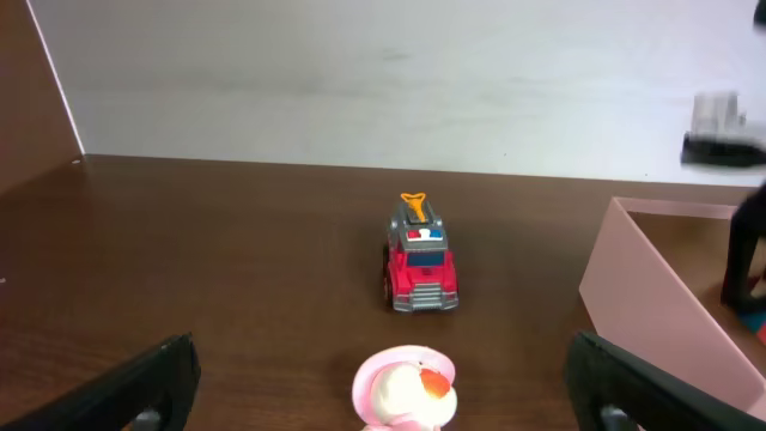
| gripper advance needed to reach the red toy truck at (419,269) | 8.3 inches |
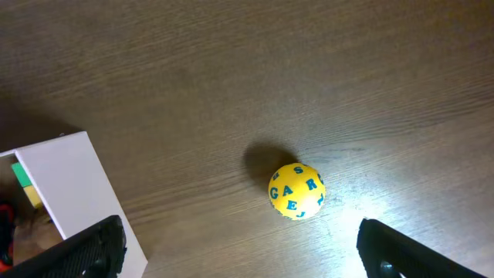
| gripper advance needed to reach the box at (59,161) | 5.5 inches |
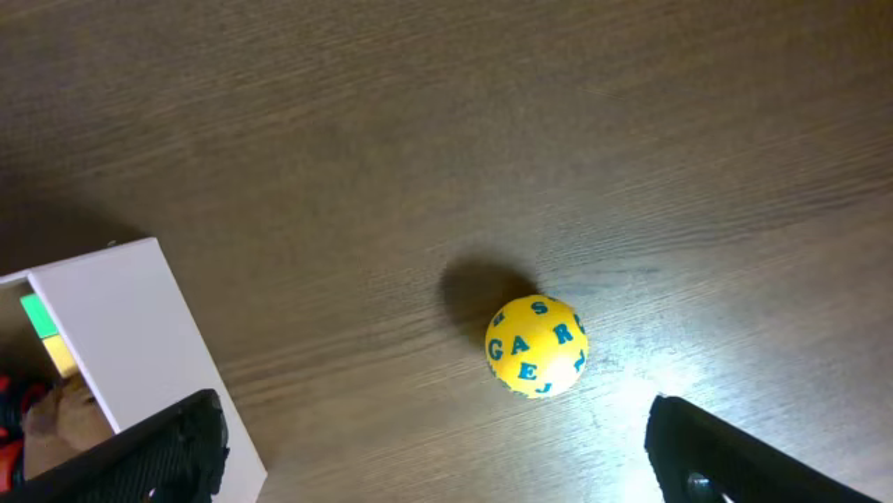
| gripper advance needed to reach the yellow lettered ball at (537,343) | 5.8 inches |
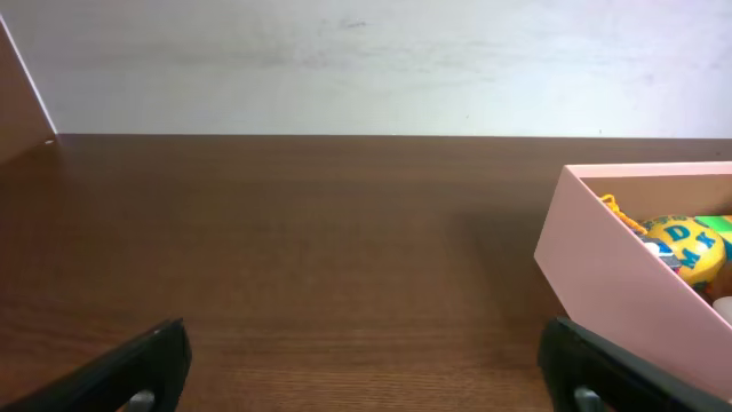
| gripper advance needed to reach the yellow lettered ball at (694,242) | 7.2 inches |
